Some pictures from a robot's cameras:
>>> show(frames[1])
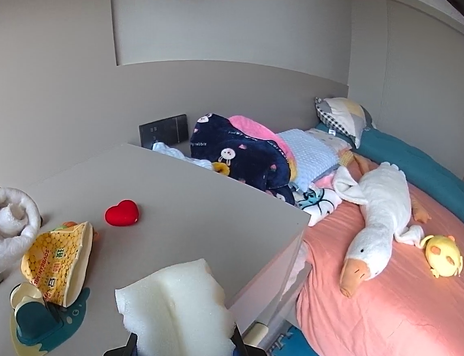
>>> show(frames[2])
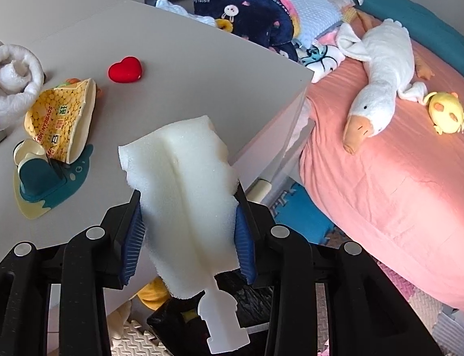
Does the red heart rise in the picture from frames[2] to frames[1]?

No

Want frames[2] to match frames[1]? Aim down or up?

Up

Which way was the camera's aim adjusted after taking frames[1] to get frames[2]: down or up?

Down

